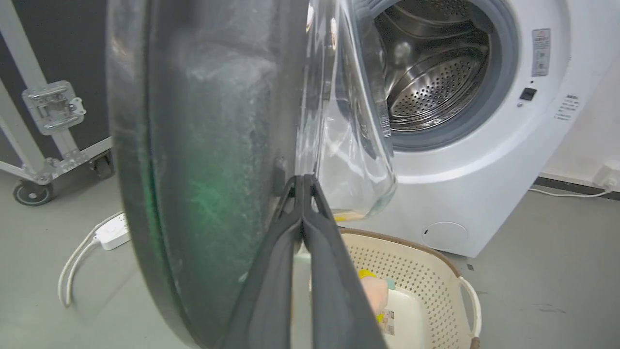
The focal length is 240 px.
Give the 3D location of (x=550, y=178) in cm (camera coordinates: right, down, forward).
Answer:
(107.7, 4.2, 98.4)

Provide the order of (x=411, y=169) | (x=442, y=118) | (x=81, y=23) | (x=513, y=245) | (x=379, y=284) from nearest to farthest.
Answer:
(x=379, y=284), (x=442, y=118), (x=411, y=169), (x=81, y=23), (x=513, y=245)

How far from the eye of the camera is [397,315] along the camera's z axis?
1.773 ft

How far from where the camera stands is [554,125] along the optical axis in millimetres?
424

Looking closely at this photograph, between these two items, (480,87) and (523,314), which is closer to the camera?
(480,87)

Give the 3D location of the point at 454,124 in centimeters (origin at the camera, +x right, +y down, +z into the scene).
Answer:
(32.0, -9.6, 50.4)

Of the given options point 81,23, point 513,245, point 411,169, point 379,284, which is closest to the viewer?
point 379,284

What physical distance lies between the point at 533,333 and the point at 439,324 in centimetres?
27.0

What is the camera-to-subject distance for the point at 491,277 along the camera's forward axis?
644 mm

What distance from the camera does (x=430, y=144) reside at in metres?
0.531

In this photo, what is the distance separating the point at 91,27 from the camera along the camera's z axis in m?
0.676

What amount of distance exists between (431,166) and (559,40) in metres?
0.315

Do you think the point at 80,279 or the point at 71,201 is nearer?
the point at 80,279

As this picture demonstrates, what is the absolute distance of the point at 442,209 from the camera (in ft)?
1.948

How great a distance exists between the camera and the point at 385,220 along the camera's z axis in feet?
2.166

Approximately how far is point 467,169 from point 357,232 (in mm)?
288

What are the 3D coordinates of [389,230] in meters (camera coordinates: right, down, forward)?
(0.240, 0.177, 0.679)

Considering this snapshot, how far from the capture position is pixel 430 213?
0.610 meters

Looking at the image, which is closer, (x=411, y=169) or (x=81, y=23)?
(x=411, y=169)

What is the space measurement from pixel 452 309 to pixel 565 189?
1025 mm

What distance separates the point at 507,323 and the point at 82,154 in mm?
1305

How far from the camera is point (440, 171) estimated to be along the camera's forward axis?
553 millimetres

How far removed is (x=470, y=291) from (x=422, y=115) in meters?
0.368
